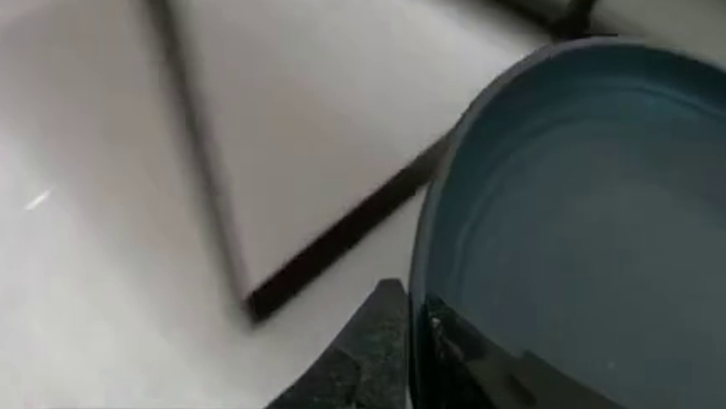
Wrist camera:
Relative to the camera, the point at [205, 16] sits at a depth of 26.8 cm.
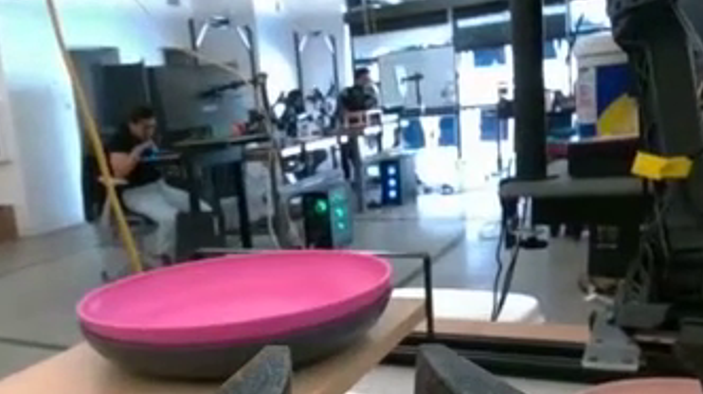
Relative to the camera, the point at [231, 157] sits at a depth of 423.8 cm.
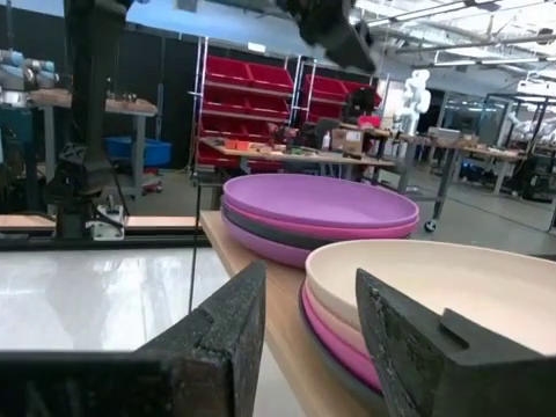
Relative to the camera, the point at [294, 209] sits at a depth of 39.8 cm.
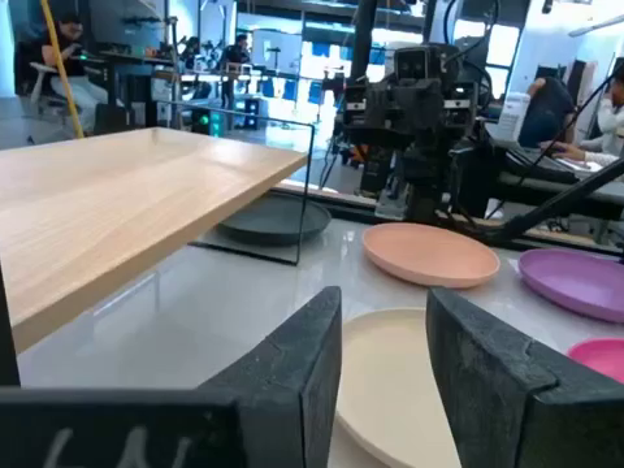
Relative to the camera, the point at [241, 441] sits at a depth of 3.8 cm.
